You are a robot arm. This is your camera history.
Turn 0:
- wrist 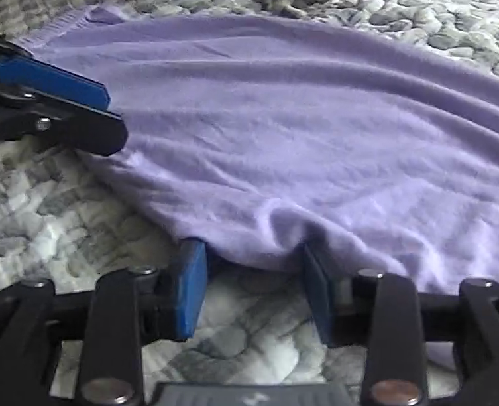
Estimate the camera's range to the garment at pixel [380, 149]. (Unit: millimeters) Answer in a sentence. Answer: Measured from the camera, the garment at pixel [380, 149] is 205 millimetres away.
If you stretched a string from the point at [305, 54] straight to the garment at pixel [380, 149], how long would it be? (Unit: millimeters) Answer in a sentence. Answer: In the real scene, the point at [305, 54] and the garment at pixel [380, 149] are separated by 88 millimetres, point to point.
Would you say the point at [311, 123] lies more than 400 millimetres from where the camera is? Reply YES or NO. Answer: NO
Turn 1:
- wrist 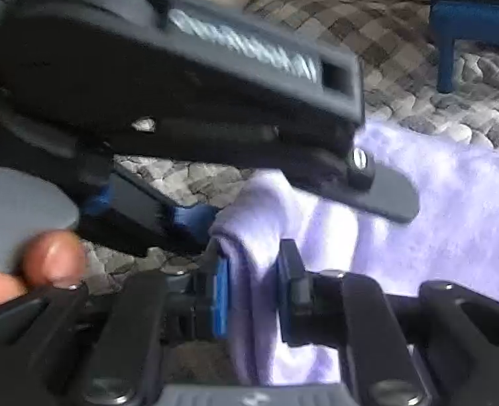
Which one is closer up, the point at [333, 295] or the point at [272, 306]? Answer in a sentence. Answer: Of the point at [333, 295] and the point at [272, 306], nearest the camera position is the point at [333, 295].
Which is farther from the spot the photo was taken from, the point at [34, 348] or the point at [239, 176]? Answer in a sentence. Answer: From the camera's viewpoint, the farther of the point at [34, 348] and the point at [239, 176] is the point at [239, 176].
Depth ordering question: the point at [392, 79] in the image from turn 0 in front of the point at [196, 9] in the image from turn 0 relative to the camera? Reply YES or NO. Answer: YES
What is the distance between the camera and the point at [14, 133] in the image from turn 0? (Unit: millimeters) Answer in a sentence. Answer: Along the camera's viewing axis, the point at [14, 133] in the image from turn 0 is 164 millimetres out.
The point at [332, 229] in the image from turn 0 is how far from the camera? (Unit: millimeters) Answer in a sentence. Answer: The point at [332, 229] in the image from turn 0 lies at roughly 150 millimetres from the camera.
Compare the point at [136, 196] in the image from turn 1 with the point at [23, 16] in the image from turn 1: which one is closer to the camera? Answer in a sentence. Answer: Comparing how far the point at [136, 196] in the image from turn 1 and the point at [23, 16] in the image from turn 1 are from the camera, the nearer is the point at [23, 16] in the image from turn 1.
